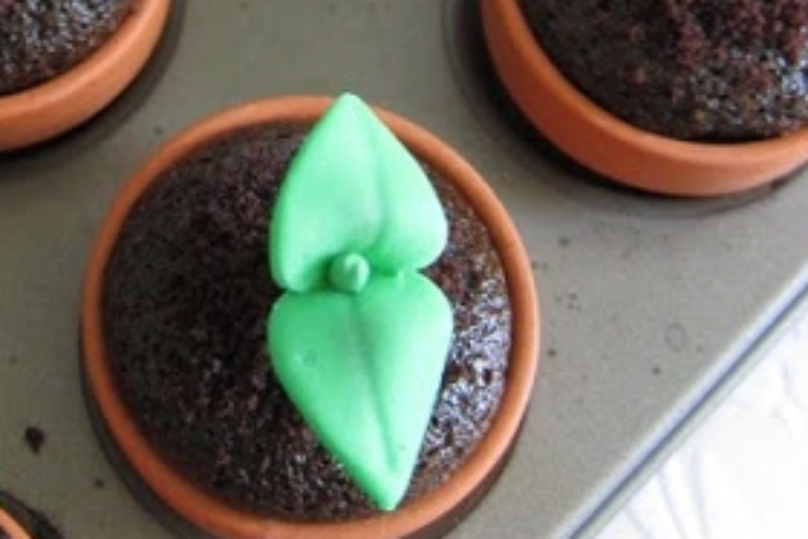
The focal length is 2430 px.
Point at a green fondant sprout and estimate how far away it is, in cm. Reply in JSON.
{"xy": [359, 295], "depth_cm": 35.7}
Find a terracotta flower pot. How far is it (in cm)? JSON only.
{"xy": [307, 534], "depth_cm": 37.0}
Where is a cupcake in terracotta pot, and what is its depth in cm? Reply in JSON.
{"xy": [307, 335], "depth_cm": 35.6}
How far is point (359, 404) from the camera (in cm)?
35.1
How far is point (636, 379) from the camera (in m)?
0.399
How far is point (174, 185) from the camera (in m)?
0.393
